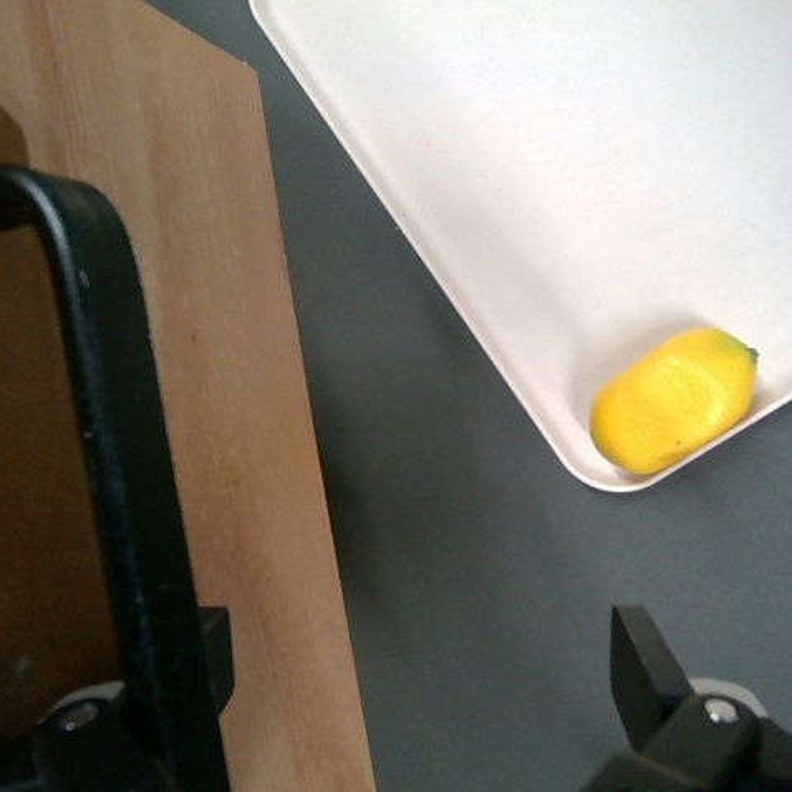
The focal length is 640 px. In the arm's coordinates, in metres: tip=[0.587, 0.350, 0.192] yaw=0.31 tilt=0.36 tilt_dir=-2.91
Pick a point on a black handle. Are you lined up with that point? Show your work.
Black handle: at (171, 711)
Going straight down, the gripper lands at: (573, 460)
Gap right in the image ≈ -0.019 m
Gap up in the image ≈ 0.005 m, after correcting for the viewing angle (in raw pixels, the point is below the landing spot)
Image right, in the arm's axes = (cos(yaw), sin(yaw)) = (cos(0.31), sin(0.31)) = (0.952, 0.305)
Image up, in the arm's axes = (-sin(yaw), cos(yaw)) = (-0.305, 0.952)
Move = gap right × image right + gap up × image up = -0.019 × (0.952, 0.305) + 0.005 × (-0.305, 0.952) = (-0.020, -0.001) m
New position = tip + move = (0.587, 0.350) + (-0.020, -0.001) = (0.567, 0.349) m
Length of the move = √((-0.020)² + (-0.001)²) = 0.02002 m
Lined up (within 0.02 m)? 0.02002 ≥ 0.02, so no
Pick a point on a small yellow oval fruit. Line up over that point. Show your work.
Small yellow oval fruit: at (686, 390)
Going straight down, the gripper lands at: (573, 460)
Gap right in the image ≈ 0.057 m
Gap up in the image ≈ 0.041 m
Image right, in the arm's axes = (cos(yaw), sin(yaw)) = (cos(0.31), sin(0.31)) = (0.952, 0.305)
Image up, in the arm's axes = (-sin(yaw), cos(yaw)) = (-0.305, 0.952)
Move = gap right × image right + gap up × image up = 0.057 × (0.952, 0.305) + 0.041 × (-0.305, 0.952) = (0.042, 0.056) m
New position = tip + move = (0.587, 0.350) + (0.042, 0.056) = (0.629, 0.406) m
Length of the move = √(0.042² + 0.056²) = 0.070 m
Lined up before moving (within 0.02 m)? 0.070 ≥ 0.02, so no
